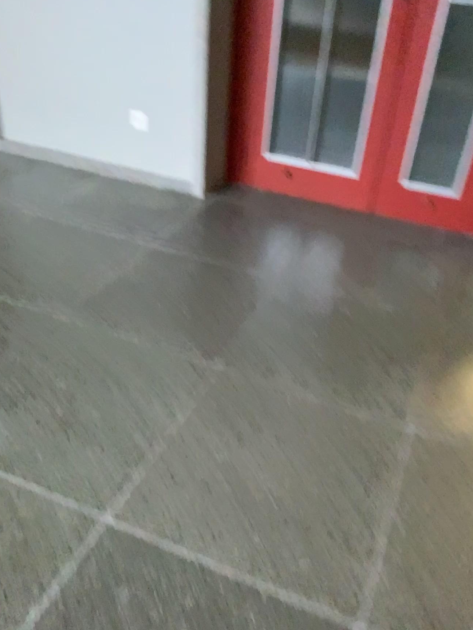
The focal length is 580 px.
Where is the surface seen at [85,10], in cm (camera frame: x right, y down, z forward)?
(-79, -160, 302)

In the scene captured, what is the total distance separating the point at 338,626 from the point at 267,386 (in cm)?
82

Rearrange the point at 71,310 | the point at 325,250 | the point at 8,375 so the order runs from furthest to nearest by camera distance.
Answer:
the point at 325,250 > the point at 71,310 > the point at 8,375

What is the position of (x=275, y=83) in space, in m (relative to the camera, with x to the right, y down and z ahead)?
(0.21, -1.25, 3.11)

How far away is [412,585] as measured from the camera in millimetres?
1396

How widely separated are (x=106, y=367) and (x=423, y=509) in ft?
3.62

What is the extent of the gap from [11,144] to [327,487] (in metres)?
3.06

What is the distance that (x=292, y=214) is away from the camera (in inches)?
123

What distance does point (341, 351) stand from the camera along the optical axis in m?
2.15

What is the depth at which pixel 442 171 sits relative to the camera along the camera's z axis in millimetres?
2966

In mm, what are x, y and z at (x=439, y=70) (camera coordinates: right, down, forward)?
(974, -1173, 2744)

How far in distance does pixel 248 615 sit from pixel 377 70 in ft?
8.25

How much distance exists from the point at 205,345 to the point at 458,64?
6.03 feet

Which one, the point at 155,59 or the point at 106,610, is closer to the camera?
the point at 106,610

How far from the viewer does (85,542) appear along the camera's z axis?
1.45 metres

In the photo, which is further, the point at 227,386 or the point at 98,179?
the point at 98,179

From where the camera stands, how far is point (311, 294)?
2475mm

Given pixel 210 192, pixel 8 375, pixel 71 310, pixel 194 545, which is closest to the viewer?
pixel 194 545

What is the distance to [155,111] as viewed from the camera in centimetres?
315

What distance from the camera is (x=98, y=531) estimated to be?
58.0 inches

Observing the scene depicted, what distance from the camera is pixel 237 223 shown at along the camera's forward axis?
9.88 feet

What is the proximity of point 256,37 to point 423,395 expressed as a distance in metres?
2.10
